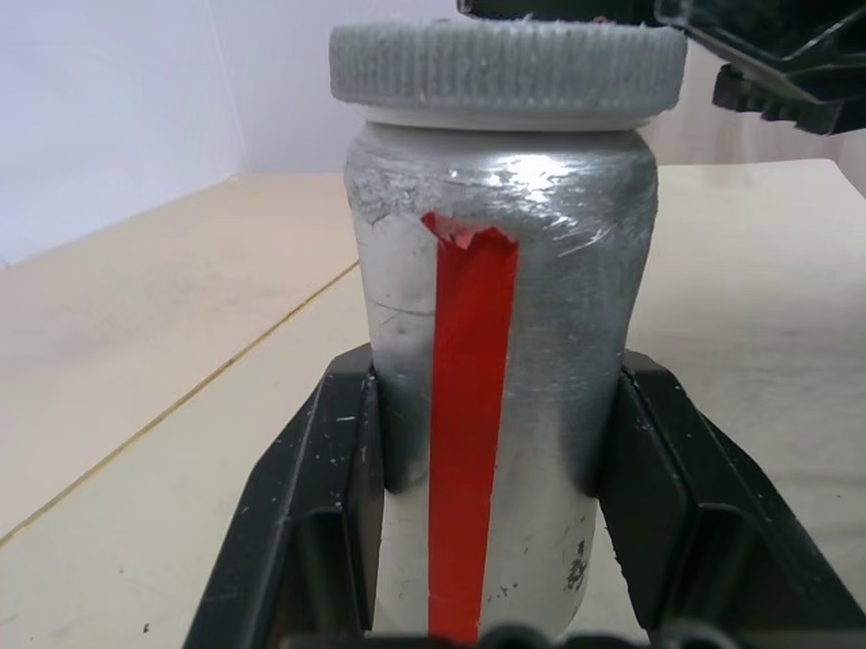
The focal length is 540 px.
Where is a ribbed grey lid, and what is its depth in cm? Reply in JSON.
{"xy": [508, 65], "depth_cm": 5.6}
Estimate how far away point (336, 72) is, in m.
0.064
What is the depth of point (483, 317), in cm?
6.3
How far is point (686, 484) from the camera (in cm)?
6.1
